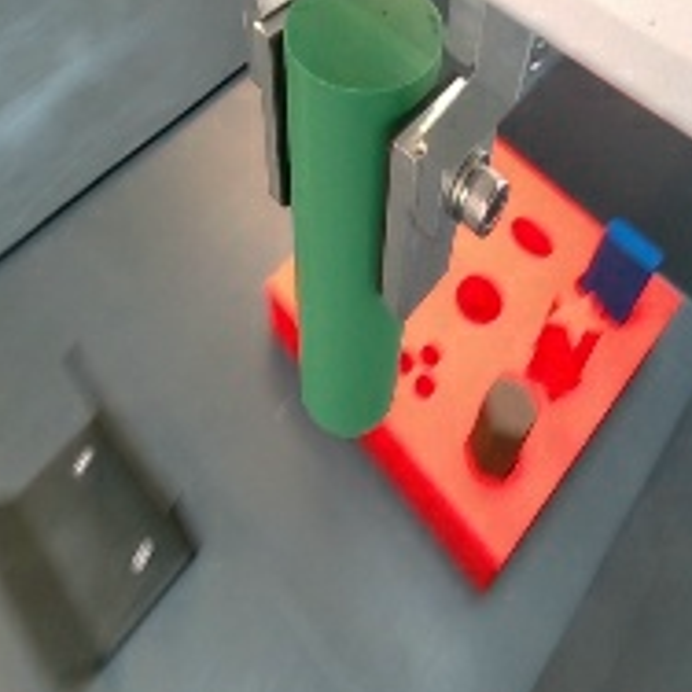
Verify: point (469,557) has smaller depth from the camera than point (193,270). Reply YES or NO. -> YES
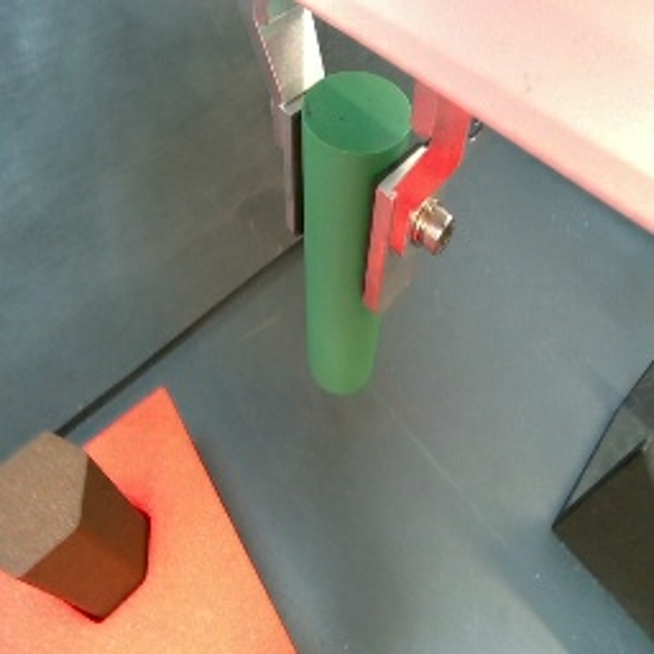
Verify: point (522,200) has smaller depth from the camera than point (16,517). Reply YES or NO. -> NO
